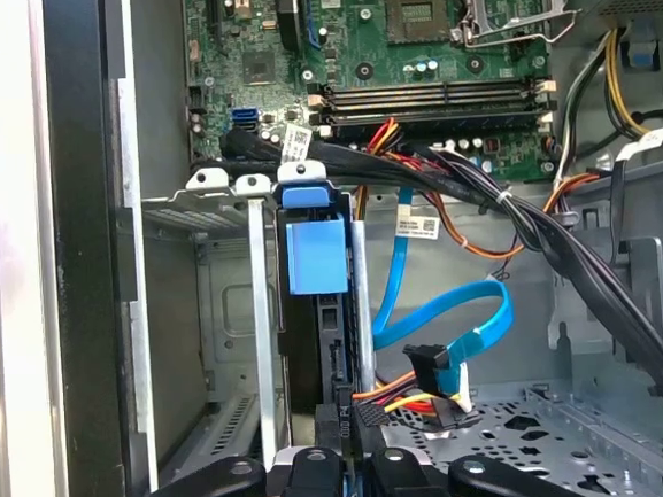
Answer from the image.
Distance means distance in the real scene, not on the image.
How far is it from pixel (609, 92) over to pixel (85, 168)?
30.7 cm
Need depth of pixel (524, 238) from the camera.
24.7 cm
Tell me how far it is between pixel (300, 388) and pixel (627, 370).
20.2 cm
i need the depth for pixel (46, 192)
32.2 cm
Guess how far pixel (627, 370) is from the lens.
26.0 cm
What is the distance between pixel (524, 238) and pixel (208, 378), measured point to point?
22.3 cm
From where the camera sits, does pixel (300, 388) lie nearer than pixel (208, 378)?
Yes
